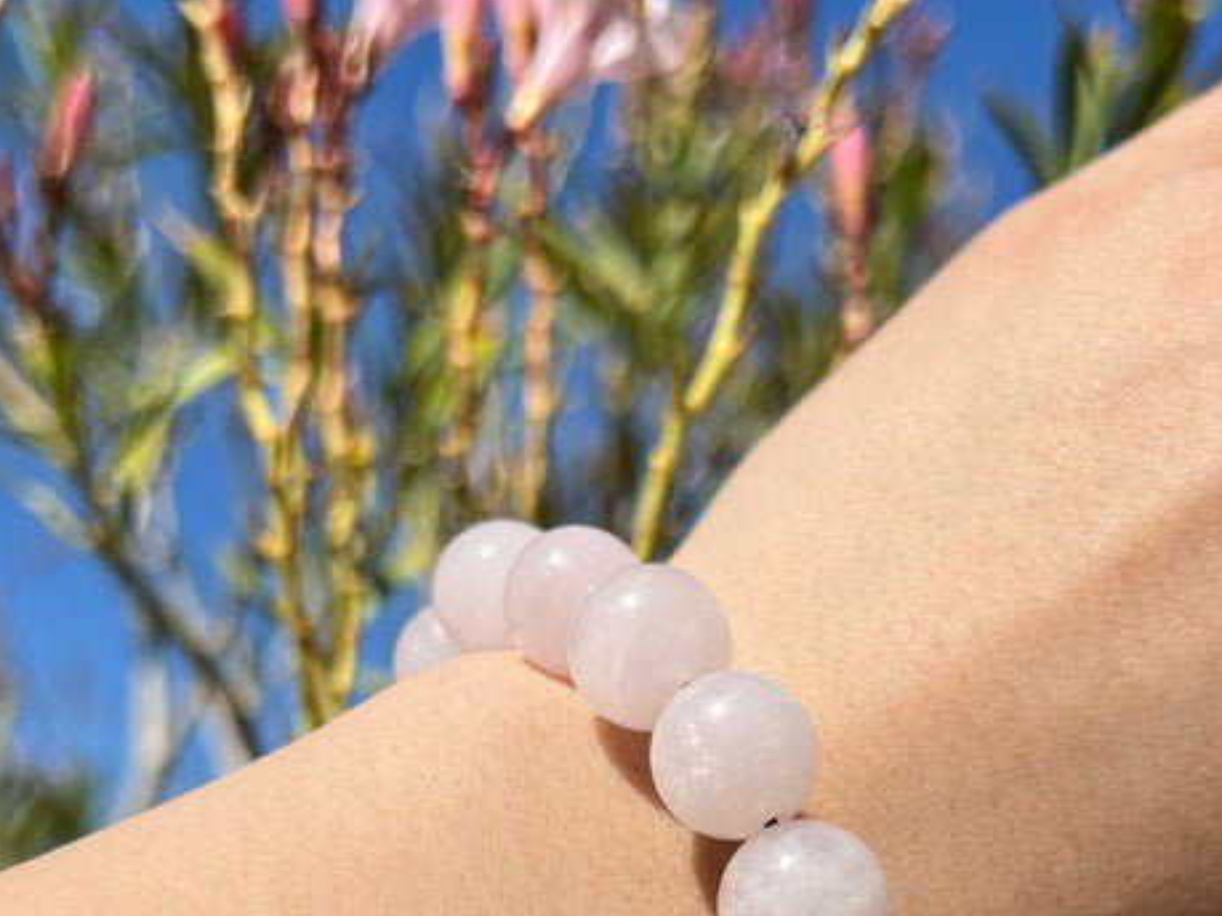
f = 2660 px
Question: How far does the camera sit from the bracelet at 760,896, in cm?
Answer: The bracelet at 760,896 sits about 19.4 cm away.

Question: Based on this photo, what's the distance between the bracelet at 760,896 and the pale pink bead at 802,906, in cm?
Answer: Around 0.3 cm.

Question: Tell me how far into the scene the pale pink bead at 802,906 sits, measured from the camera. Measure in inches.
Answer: The pale pink bead at 802,906 sits about 7.6 in away.

